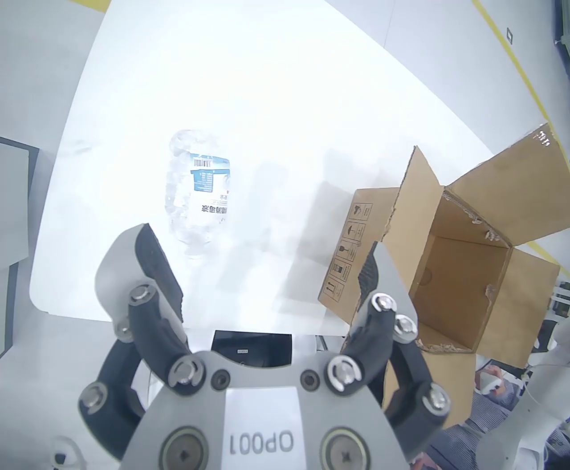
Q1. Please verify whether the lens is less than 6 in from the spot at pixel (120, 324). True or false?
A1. True.

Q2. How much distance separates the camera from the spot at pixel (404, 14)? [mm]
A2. 1157 mm.

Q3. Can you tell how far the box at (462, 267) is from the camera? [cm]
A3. 46 cm.

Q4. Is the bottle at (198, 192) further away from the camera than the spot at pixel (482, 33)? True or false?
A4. False.

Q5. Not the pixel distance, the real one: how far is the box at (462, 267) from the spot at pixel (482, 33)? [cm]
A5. 238 cm.

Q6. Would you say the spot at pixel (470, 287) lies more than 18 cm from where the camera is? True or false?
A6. True.

